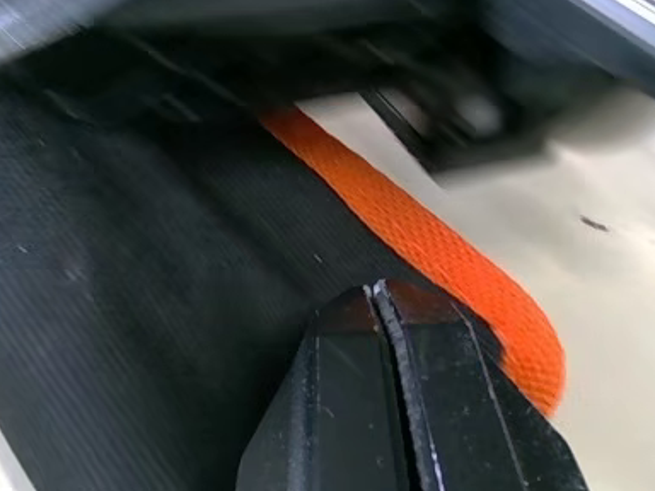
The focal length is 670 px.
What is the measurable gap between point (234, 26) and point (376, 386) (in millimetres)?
56

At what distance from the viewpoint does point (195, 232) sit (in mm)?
99

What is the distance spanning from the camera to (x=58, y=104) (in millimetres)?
95

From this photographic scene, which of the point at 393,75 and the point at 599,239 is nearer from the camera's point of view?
the point at 393,75

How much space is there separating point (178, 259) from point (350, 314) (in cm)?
2.7

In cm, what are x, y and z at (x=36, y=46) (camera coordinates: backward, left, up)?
(-9.1, 4.0, 2.7)

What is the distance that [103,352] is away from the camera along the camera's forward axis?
8.2 centimetres

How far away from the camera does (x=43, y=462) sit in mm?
79

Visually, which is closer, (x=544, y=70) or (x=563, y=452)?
(x=563, y=452)

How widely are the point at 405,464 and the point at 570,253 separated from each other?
0.394 ft

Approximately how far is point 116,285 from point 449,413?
0.05 metres

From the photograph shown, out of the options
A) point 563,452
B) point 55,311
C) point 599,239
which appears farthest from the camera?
point 599,239

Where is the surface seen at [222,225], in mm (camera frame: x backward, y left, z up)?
(-103, 16, 3)

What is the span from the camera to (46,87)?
9.3cm

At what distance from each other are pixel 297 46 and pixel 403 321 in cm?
5.1

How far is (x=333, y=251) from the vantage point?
0.11 meters

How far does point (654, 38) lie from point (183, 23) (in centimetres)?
6.1

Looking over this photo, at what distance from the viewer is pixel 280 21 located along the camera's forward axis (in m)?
0.10

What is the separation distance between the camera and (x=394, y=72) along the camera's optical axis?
0.12 m

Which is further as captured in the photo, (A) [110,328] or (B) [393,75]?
(B) [393,75]

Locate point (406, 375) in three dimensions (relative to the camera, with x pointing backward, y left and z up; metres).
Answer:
(-0.068, -0.008, -0.013)

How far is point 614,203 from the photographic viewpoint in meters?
0.19

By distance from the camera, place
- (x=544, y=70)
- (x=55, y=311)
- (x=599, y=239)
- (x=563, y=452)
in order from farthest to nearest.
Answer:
(x=599, y=239)
(x=544, y=70)
(x=55, y=311)
(x=563, y=452)
